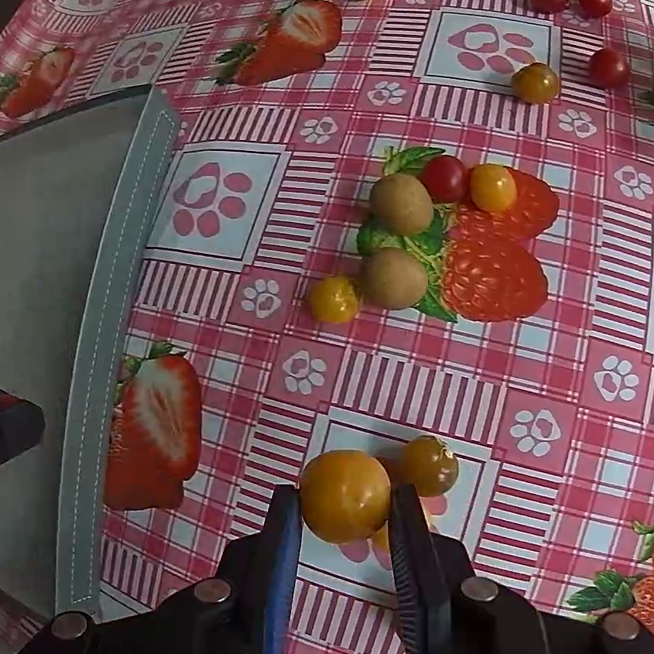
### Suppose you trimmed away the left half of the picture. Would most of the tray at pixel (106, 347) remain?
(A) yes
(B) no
B

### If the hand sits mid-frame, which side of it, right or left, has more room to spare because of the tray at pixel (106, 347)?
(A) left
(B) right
B

